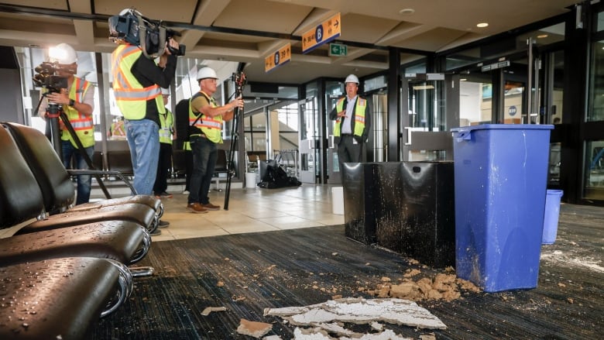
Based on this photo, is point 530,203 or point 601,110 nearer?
point 530,203

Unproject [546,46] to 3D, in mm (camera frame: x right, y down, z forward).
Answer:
(3302, -1664, 5059)

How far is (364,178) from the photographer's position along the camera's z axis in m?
2.49

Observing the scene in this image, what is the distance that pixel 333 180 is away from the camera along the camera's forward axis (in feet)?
28.9

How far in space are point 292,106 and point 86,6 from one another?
544 inches

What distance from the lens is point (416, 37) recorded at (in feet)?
20.3

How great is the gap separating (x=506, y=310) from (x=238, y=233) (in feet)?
6.48

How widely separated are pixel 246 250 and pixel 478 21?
4583 mm

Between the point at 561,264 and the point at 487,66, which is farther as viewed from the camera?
the point at 487,66

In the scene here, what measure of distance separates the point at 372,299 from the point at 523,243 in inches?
27.9

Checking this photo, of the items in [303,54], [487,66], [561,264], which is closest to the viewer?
[561,264]

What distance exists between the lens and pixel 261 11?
5.11m

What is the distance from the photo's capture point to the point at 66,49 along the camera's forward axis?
111 inches

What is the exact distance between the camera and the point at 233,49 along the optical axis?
6492 millimetres

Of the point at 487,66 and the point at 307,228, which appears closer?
the point at 307,228

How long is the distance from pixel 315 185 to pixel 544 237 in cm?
596

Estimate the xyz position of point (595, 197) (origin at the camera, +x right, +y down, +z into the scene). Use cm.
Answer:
(358, 33, 457)

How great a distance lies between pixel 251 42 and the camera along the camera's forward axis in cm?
658

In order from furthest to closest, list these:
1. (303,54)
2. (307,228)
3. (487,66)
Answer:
1. (303,54)
2. (487,66)
3. (307,228)

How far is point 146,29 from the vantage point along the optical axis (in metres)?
2.52

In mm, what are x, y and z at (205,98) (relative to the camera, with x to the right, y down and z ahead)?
(-976, -721, 3789)

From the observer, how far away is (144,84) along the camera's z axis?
2.69 metres

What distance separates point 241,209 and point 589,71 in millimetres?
4523
